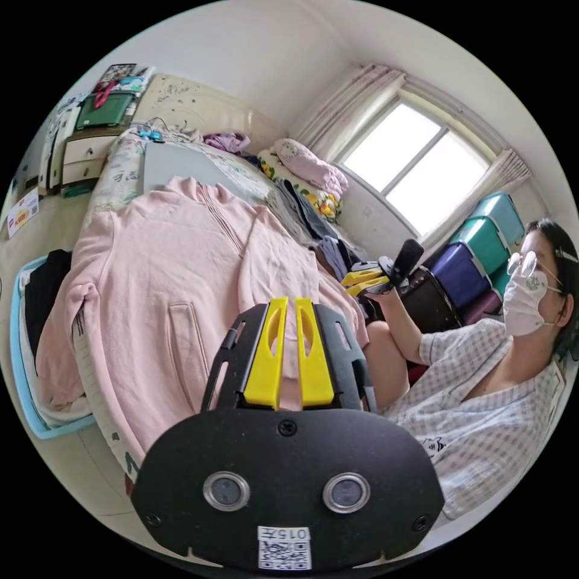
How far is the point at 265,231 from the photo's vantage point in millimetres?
596

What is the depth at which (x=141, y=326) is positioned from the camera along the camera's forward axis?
7.57 inches

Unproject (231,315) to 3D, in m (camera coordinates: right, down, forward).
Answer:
(-0.111, 0.038, 0.304)

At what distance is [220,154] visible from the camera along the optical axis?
123.8 centimetres

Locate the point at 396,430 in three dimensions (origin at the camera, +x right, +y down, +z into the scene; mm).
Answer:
(36, 47, 40)

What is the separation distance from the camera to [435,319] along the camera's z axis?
1093 millimetres

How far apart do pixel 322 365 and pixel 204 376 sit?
19.5 cm

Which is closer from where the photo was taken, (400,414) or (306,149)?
(400,414)

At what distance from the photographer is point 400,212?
67.29 inches

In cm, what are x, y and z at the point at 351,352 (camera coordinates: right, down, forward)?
(3.0, 2.9, 7.8)

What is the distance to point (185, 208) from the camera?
411 millimetres

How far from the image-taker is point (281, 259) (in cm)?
52.7

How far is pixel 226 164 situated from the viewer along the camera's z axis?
106.8 centimetres

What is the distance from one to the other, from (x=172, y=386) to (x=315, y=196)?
1.64 meters

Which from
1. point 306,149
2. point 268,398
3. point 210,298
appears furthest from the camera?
point 306,149

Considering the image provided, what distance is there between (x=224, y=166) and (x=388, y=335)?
1503 mm

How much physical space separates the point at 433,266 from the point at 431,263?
3.07 inches

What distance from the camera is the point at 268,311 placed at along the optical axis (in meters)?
0.11

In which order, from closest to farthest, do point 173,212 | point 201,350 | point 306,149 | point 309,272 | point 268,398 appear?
point 268,398
point 201,350
point 173,212
point 309,272
point 306,149

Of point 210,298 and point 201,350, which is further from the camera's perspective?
point 210,298

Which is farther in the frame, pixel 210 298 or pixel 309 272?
pixel 309 272

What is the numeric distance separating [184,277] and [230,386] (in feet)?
0.97

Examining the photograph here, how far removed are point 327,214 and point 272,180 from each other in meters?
0.67
